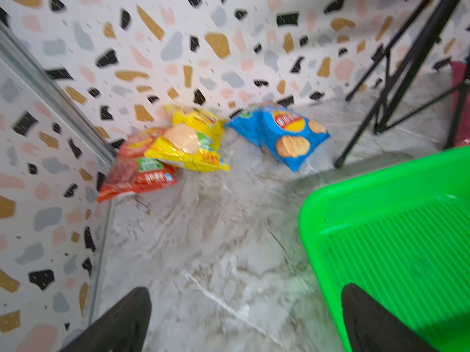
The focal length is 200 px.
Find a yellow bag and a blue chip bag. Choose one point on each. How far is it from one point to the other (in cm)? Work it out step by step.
Yellow bag: at (186, 147), depth ≈ 38.7 cm
Blue chip bag: at (288, 136), depth ≈ 39.9 cm
Offset across the image ≈ 20.3 cm
Depth offset = 39.9 − 38.7 = 1.2 cm
Distance = √(offset across the image² + depth offset²) = √(20.3² + 1.2²) = 20.3 cm
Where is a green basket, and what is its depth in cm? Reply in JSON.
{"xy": [419, 230], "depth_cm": 35.0}
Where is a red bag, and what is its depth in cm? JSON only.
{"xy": [139, 174], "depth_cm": 39.4}
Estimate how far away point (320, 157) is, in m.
0.458
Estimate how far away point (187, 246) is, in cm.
38.0
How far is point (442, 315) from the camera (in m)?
0.285
